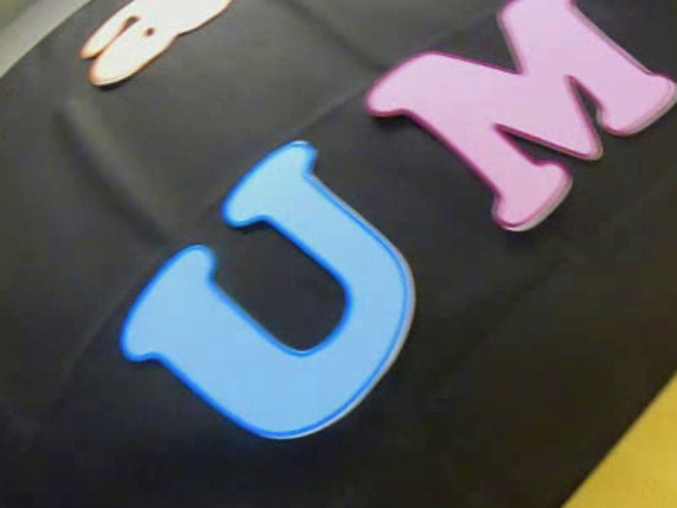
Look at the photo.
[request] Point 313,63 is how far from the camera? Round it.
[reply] roughly 0.68 metres
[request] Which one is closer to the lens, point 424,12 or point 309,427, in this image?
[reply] point 309,427
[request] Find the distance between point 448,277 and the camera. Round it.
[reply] roughly 0.62 metres
